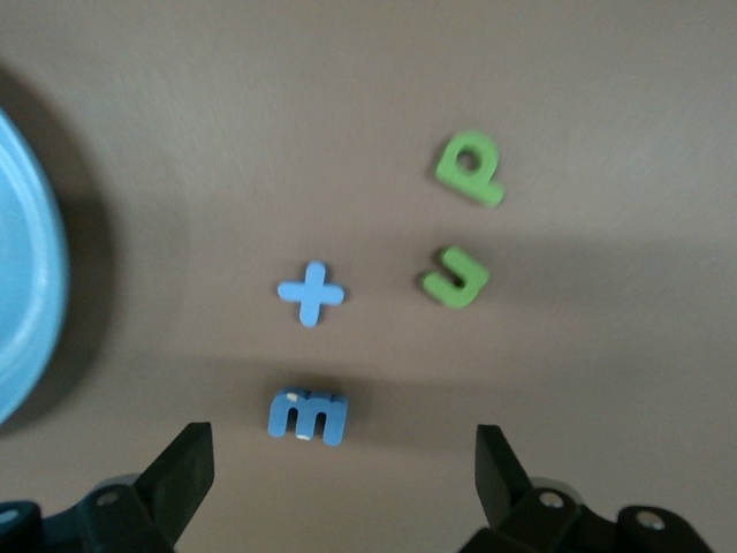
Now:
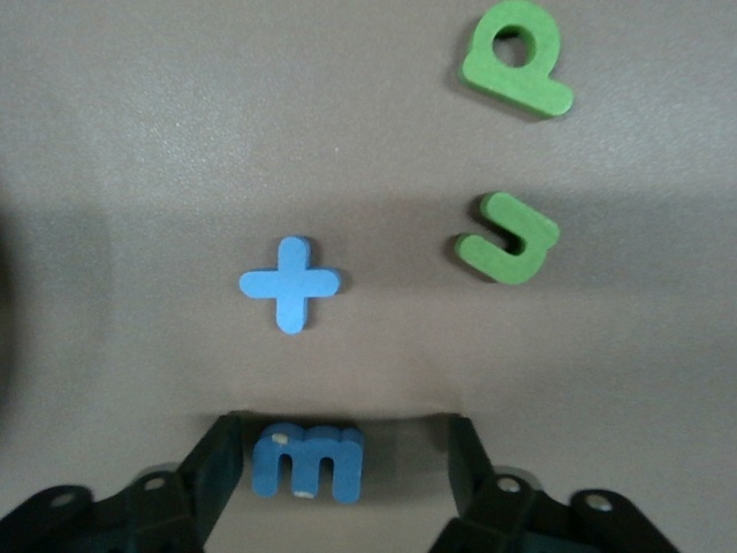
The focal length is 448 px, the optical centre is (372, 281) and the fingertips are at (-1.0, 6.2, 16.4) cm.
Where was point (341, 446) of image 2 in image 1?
[332, 405]
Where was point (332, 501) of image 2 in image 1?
[322, 443]
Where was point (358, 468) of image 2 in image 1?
[342, 421]
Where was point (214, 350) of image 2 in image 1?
[254, 332]
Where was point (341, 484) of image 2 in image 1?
[329, 432]
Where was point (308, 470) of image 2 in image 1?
[308, 420]
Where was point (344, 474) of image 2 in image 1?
[333, 425]
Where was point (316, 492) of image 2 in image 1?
[311, 436]
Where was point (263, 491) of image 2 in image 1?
[275, 432]
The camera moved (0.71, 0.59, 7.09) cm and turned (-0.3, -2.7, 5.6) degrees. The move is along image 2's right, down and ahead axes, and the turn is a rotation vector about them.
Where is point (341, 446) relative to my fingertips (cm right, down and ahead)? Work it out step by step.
In image 1: (332, 405)
Lens distortion: small
With the camera's turn undone = (332, 405) rotated by (0.3, 2.7, -5.6) degrees = (365, 404)
Disparity in y = 404 - 446 = -42 px
Pixels from centre = 404 - 281 = 123 px
Depth = (focal length * move down - pixels from centre * move ahead) / disparity = (448 * 0.59 - 123 * 7.09) / (-42) = (264.32 - 872.07) / (-42) = -607.75 / (-42) = 14.5 cm
Right of the camera = (x - centre x) * depth / focal length = (341 - 372) * 14.5 / 448 = -1.0 cm
Down from the camera = (y - centre y) * depth / focal length = (446 - 281) * 14.5 / 448 = 5.3 cm
Offset = (right, down, depth) - fingertips = (-1.0, 5.3, 14.5) - (-1.0, 6.2, 16.4) = (0.0, -0.9, -1.9) cm
Would closing now pinch that exact spot? maybe
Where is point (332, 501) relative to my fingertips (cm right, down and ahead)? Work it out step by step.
In image 1: (322, 443)
Lens distortion: small
With the camera's turn undone = (322, 443) rotated by (0.3, 2.7, -5.6) degrees = (359, 443)
Disparity in y = 443 - 501 = -58 px
Pixels from centre = 443 - 281 = 162 px
Depth = (focal length * move down - pixels from centre * move ahead) / disparity = (448 * 0.59 - 162 * 7.09) / (-58) = (264.32 - 1148.58) / (-58) = -884.26 / (-58) = 15.2 cm
Right of the camera = (x - centre x) * depth / focal length = (332 - 372) * 15.2 / 448 = -1.4 cm
Down from the camera = (y - centre y) * depth / focal length = (501 - 281) * 15.2 / 448 = 7.5 cm
Offset = (right, down, depth) - fingertips = (-1.4, 7.5, 15.2) - (-1.0, 6.2, 16.4) = (-0.4, 1.3, -1.2) cm
Would closing now pinch that exact spot? maybe
